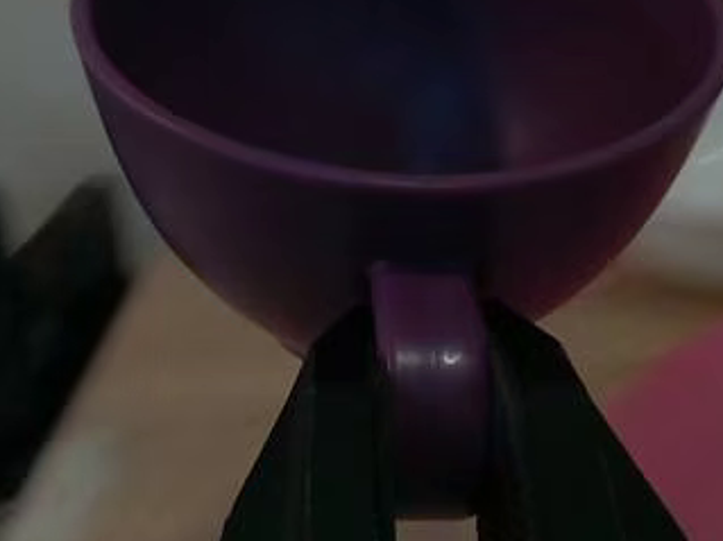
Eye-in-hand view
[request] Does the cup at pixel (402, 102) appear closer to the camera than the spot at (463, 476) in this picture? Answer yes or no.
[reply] No
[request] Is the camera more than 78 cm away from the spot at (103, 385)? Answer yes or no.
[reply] No
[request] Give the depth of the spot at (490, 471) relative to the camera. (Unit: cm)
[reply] ~9 cm
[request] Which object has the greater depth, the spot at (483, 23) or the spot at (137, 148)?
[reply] The spot at (483, 23)
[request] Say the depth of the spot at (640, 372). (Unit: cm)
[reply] ~29 cm
